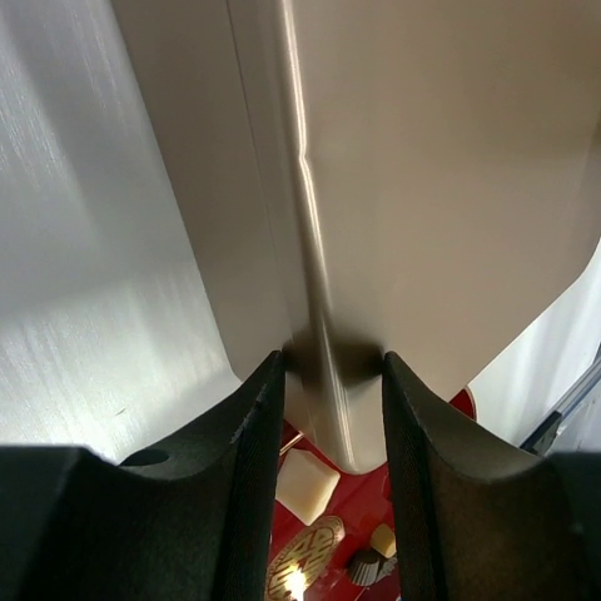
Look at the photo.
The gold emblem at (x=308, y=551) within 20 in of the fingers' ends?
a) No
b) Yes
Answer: b
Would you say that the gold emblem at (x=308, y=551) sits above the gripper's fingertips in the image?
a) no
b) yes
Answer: a
